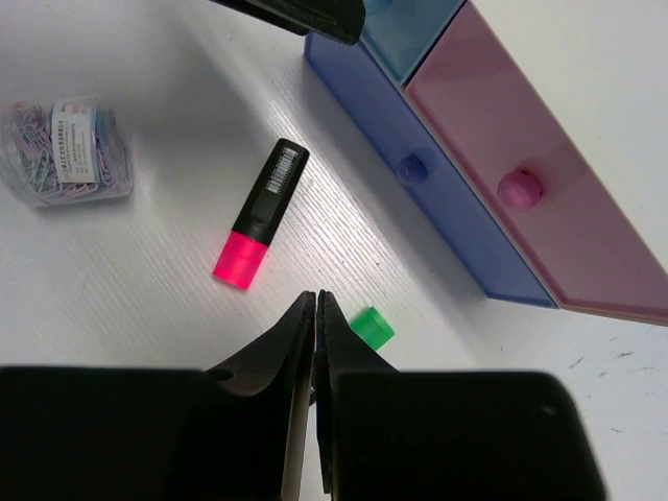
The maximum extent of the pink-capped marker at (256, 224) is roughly 0.10 m.
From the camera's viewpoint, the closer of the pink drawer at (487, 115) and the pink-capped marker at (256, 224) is the pink drawer.
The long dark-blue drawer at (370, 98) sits 0.26 m from the camera.
